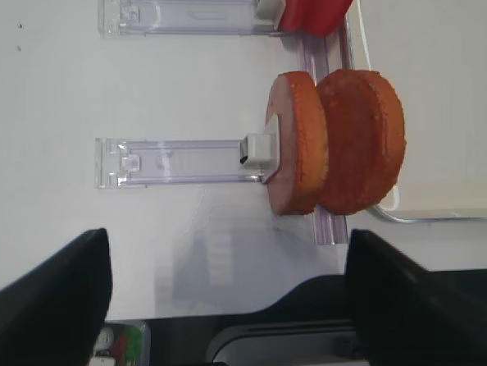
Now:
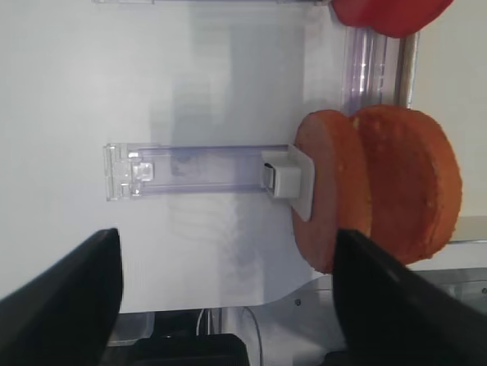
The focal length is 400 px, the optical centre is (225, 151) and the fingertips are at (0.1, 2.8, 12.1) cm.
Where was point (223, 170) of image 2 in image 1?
[204, 163]
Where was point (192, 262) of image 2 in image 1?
[178, 259]
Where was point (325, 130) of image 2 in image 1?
[286, 82]
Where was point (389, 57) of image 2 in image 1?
[333, 65]
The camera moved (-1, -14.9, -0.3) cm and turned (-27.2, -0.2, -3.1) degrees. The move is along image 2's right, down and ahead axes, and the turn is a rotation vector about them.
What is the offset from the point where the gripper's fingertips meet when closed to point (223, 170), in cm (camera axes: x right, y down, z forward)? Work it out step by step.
In image 1: (204, 163)
Lens distortion: small
Without the rotation = (204, 163) rotated by (27.2, 0.2, 3.1) degrees = (208, -41)
Disparity in y = -41 - 170 = -211 px
Pixels from centre = -41 - 151 = -192 px
Depth = (focal length * move down - pixels from centre * move ahead) / disparity = (400 * (-14.9) - (-192) * (-0.3)) / (-211) = (-5960 - 57.6) / (-211) = -6017.6 / (-211) = 28.5 cm
Right of the camera = (x - centre x) * depth / focal length = (223 - 225) * 28.5 / 400 = -0.1 cm
Down from the camera = (y - centre y) * depth / focal length = (170 - 151) * 28.5 / 400 = 1.4 cm
From the fingertips = (right, down, depth) - fingertips = (-0.1, 1.4, 28.5) - (0.1, 2.8, 12.1) = (-0.2, -1.4, 16.4) cm
Is that point where the fingertips would close? no
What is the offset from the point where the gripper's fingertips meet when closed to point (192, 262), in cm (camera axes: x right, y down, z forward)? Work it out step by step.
In image 1: (178, 259)
Lens distortion: small
Without the rotation = (178, 259) rotated by (27.2, 0.2, 3.1) degrees = (179, 63)
Disparity in y = 63 - 262 = -199 px
Pixels from centre = 63 - 151 = -88 px
Depth = (focal length * move down - pixels from centre * move ahead) / disparity = (400 * (-14.9) - (-88) * (-0.3)) / (-199) = (-5960 - 26.4) / (-199) = -5986.4 / (-199) = 30.1 cm
Right of the camera = (x - centre x) * depth / focal length = (192 - 225) * 30.1 / 400 = -2.5 cm
Down from the camera = (y - centre y) * depth / focal length = (262 - 151) * 30.1 / 400 = 8.4 cm
From the fingertips = (right, down, depth) - fingertips = (-2.5, 8.4, 30.1) - (0.1, 2.8, 12.1) = (-2.6, 5.6, 18.0) cm
Is that point where the fingertips would close? no
